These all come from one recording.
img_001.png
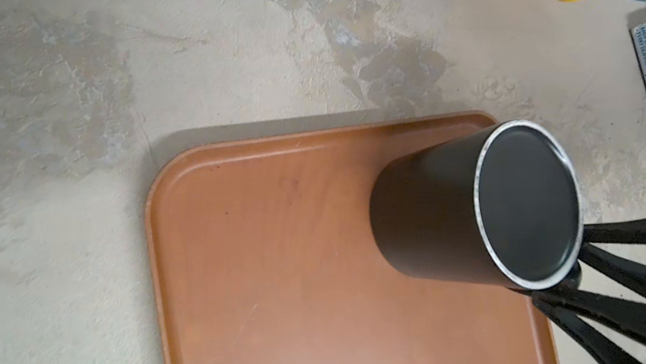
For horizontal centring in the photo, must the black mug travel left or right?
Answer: left
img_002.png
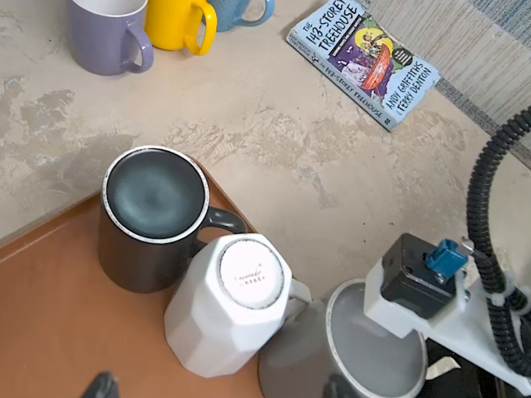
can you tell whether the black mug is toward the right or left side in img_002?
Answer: left
